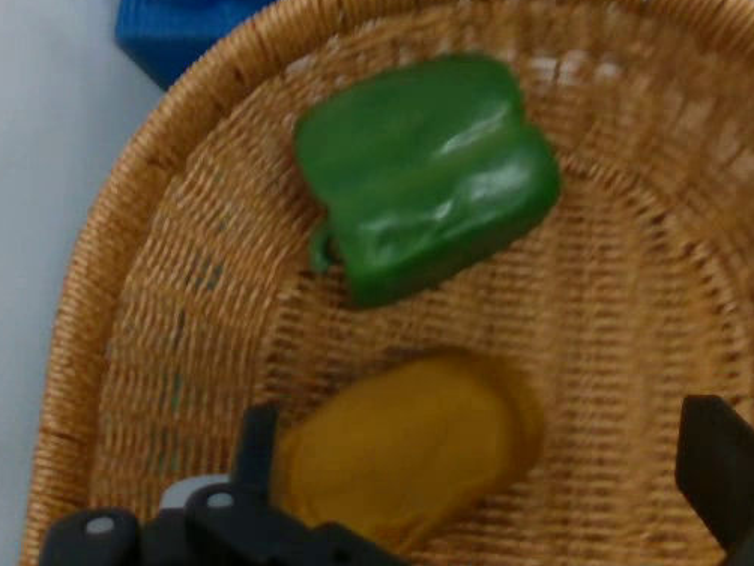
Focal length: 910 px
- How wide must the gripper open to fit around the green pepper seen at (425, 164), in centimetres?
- My estimate is 6.8 centimetres.
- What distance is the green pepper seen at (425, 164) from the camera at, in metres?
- Roughly 0.278 metres.
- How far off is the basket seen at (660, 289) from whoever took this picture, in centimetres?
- Estimated at 31.0 centimetres.
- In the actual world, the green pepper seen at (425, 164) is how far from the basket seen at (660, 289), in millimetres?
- Around 96 millimetres, point to point.
